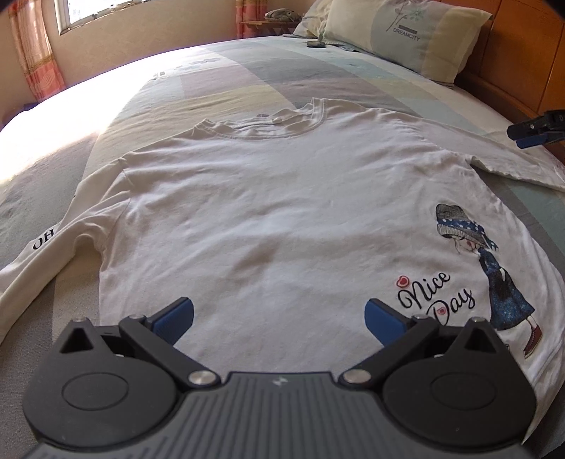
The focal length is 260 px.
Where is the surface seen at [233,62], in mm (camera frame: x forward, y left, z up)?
(642, 137, 519)

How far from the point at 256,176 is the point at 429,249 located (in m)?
0.187

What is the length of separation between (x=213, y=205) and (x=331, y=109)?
26.2 cm

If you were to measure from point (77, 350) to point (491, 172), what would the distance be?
1.593 feet

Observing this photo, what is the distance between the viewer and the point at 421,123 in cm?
38.6

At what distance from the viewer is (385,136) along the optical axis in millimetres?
337

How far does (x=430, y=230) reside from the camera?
0.224m

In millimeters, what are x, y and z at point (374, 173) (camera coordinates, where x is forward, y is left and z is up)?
(278, -107, 73)

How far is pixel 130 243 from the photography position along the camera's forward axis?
21.0cm

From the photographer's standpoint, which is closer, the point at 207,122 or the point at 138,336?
the point at 138,336

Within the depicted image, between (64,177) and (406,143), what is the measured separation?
0.507 meters

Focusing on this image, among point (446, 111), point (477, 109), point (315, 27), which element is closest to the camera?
point (446, 111)

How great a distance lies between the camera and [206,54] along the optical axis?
815mm

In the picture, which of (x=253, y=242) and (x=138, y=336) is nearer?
(x=138, y=336)

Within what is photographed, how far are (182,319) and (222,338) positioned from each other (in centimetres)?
5.2

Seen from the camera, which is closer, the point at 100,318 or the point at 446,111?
the point at 100,318

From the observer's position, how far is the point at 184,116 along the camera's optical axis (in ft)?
1.267

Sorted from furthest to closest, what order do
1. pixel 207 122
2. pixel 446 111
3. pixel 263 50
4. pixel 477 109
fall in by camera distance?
pixel 263 50, pixel 477 109, pixel 446 111, pixel 207 122

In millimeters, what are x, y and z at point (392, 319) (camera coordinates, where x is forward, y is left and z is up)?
(106, -50, -36)

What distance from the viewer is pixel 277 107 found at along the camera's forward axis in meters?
0.393

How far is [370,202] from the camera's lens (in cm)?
24.8

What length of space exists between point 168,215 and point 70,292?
122 mm

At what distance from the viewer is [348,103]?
0.392m
